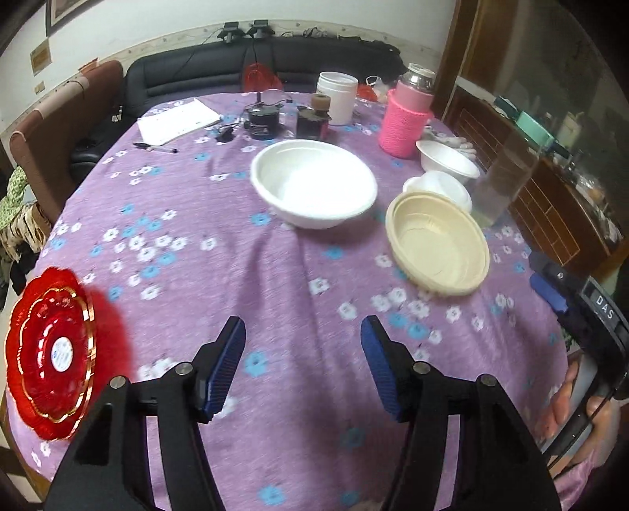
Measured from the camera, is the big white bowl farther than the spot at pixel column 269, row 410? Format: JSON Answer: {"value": true}
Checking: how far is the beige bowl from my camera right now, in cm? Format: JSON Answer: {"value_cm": 29.4}
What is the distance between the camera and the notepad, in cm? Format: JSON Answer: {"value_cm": 43.5}
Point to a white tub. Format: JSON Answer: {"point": [338, 98]}
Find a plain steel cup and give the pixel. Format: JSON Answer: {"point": null}
